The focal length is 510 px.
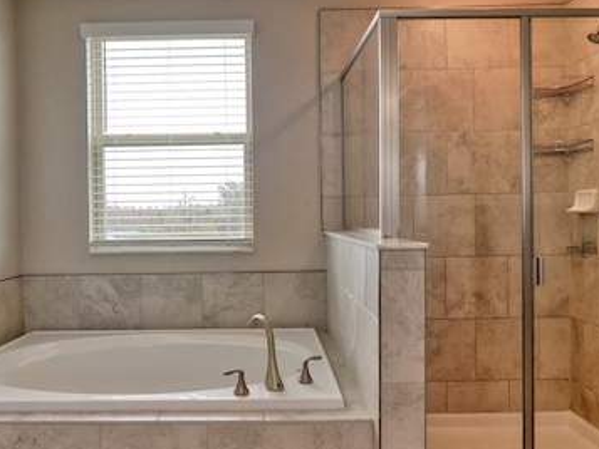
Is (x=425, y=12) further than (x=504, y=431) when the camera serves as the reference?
No

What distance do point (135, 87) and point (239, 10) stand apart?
2.19 ft

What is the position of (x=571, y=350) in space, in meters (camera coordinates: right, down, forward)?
(1.28, 0.61, 2.50)

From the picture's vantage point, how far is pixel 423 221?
253 cm

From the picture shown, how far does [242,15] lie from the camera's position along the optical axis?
8.77ft

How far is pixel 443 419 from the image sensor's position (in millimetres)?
2594

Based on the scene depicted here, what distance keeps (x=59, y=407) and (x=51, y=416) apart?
4 centimetres

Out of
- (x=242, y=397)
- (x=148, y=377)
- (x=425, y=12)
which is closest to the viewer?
(x=242, y=397)

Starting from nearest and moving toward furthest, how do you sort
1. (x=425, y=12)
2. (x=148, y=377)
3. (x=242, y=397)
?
(x=242, y=397)
(x=425, y=12)
(x=148, y=377)

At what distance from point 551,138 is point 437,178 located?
20.0 inches

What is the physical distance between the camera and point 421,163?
101 inches

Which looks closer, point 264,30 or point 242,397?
point 242,397

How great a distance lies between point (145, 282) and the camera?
103 inches

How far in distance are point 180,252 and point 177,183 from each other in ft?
1.19

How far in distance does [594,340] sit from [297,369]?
1.40 metres

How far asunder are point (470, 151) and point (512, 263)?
0.59 m

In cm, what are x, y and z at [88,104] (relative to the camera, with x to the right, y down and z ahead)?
(-111, -63, 263)

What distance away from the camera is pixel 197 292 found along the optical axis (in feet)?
8.63

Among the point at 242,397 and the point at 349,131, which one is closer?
the point at 242,397

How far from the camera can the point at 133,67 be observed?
2.65 m

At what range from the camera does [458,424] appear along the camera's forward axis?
2587mm

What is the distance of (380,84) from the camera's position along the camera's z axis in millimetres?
1982

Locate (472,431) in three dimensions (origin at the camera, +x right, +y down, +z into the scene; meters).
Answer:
(0.86, 1.04, 2.57)
